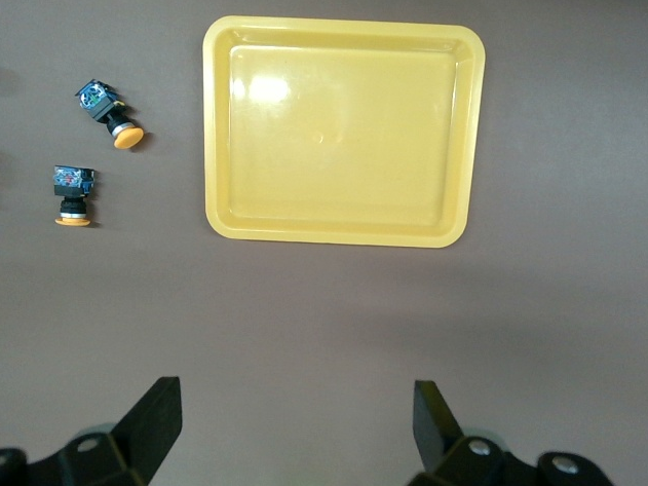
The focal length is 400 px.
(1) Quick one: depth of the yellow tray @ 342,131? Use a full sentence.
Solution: The depth of the yellow tray @ 342,131 is 51.2 centimetres.
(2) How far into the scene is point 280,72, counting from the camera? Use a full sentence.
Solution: From the lens, point 280,72 is about 49.9 centimetres away.
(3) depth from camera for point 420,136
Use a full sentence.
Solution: The depth of point 420,136 is 51.2 centimetres.
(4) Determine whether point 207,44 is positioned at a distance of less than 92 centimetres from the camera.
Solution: Yes.
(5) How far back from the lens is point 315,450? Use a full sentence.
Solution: Seen from the camera, point 315,450 lies at a depth of 61.0 centimetres.
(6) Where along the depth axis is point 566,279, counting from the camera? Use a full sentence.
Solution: By my estimate, point 566,279 is 54.6 centimetres from the camera.
